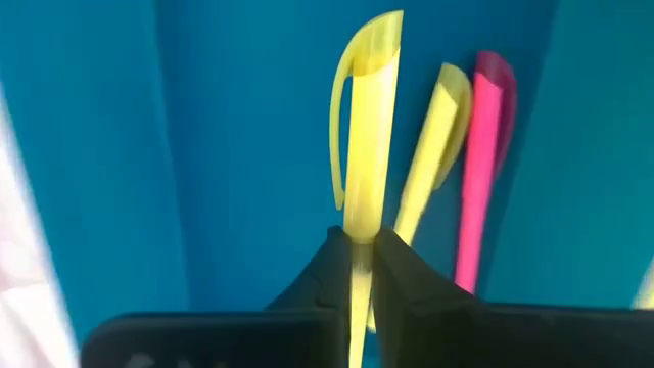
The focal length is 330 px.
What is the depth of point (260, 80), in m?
0.148
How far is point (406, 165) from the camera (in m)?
0.154
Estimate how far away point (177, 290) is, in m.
0.182
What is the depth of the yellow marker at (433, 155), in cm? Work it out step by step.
Physical size ≈ 1.7 cm
Edges: (416, 150), (453, 162)
Apparent size = √((453 − 416)² + (162 − 150)²) = 39 px
Distance from the camera = focal length × physical size ÷ apparent size = 330 × 1.7 ÷ 39 = 14.4 cm
